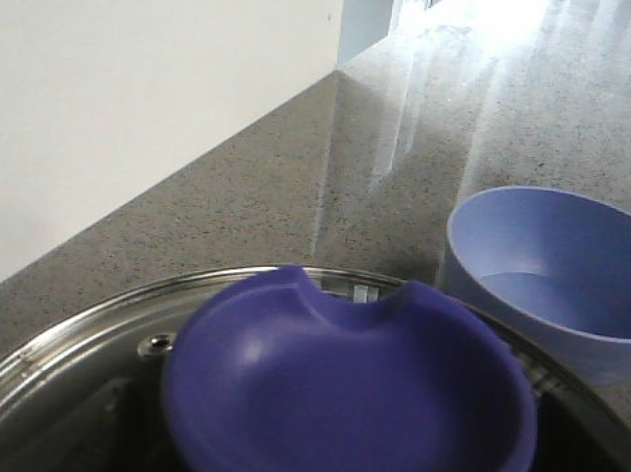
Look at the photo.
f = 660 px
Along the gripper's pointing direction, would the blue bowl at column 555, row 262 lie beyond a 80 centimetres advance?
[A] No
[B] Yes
A
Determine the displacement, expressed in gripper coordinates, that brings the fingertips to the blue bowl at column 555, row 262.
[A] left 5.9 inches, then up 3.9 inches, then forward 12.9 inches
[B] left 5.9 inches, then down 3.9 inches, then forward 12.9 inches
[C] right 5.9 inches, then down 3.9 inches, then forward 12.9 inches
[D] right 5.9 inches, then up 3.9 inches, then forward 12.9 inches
C
